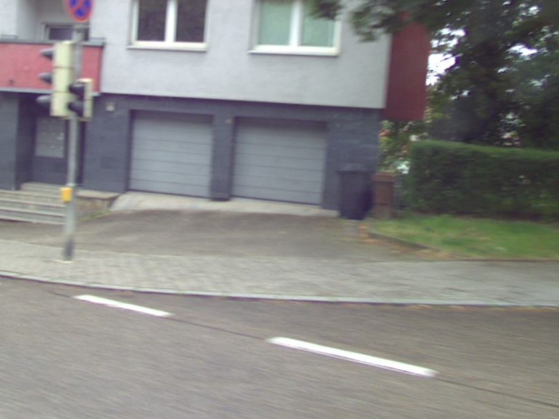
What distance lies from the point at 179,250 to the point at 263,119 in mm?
5585

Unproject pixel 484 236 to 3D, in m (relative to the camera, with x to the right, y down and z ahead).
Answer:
(3.44, 0.43, 12.43)

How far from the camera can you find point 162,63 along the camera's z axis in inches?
601

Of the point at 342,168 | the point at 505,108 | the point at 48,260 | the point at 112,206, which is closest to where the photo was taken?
the point at 48,260

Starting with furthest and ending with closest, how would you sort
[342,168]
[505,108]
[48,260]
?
[505,108]
[342,168]
[48,260]

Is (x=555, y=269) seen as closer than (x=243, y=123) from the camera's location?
Yes

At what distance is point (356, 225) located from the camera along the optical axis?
1353cm

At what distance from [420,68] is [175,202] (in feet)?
21.1

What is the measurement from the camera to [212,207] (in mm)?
15012

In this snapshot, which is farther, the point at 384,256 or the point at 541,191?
the point at 541,191

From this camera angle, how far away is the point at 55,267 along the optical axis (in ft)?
31.4

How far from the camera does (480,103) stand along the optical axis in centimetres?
2304

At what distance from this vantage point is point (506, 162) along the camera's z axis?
46.7 feet

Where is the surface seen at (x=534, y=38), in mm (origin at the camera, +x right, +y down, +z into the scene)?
(8053, -5394, 23121)

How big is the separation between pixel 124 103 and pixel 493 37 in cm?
1228

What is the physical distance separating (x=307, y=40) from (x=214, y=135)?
9.72 ft

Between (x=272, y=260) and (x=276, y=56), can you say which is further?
(x=276, y=56)

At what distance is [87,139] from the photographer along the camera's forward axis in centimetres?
1587

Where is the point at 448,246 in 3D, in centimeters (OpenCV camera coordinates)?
(255, 54, 1113)

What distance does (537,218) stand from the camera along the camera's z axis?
14.4 metres

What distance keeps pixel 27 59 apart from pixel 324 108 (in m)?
7.22

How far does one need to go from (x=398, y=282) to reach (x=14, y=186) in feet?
35.6

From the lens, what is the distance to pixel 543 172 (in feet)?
48.0
